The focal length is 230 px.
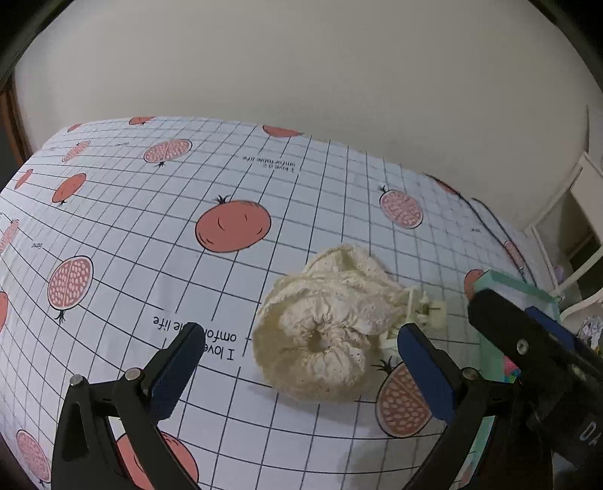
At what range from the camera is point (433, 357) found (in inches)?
2.90

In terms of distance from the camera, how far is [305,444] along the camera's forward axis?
0.120 m

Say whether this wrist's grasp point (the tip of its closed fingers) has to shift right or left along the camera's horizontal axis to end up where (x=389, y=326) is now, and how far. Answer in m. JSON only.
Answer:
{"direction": "right", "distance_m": 0.058}

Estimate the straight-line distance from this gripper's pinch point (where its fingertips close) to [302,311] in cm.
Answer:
1.8

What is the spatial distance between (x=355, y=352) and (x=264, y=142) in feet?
0.955

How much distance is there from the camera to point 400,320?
0.461 ft

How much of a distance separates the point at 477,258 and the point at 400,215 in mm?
133

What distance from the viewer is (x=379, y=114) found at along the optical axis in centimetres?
33.0

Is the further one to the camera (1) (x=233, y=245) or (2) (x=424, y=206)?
(2) (x=424, y=206)

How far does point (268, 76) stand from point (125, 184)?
0.283m

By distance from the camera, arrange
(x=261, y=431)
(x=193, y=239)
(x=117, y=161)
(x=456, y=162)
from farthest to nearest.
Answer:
(x=456, y=162), (x=117, y=161), (x=193, y=239), (x=261, y=431)

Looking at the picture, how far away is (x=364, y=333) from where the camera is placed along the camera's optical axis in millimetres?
135

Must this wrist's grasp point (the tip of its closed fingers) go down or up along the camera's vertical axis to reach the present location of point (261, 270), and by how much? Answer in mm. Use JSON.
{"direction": "up", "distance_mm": 26}

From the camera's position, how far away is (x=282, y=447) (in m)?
0.117

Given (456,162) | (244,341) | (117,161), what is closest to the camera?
(244,341)

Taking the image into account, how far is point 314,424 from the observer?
0.129 metres

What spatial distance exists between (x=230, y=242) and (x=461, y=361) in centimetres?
24.6

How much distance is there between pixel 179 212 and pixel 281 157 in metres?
0.148

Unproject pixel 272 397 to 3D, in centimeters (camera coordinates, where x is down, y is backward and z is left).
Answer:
(9.3, -13.6, 2.0)

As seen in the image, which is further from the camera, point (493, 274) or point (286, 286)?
point (493, 274)

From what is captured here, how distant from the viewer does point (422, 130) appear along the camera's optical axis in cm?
33.2

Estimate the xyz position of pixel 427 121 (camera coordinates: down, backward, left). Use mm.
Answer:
(-246, -315, -225)

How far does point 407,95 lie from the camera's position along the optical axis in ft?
0.945

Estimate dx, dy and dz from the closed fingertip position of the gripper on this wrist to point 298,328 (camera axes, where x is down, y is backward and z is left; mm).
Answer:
(10, -15, 2)

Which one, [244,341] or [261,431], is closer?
[261,431]

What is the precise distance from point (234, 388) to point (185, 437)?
0.177ft

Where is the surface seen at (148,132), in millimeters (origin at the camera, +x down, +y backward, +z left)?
(-216, -285, 260)
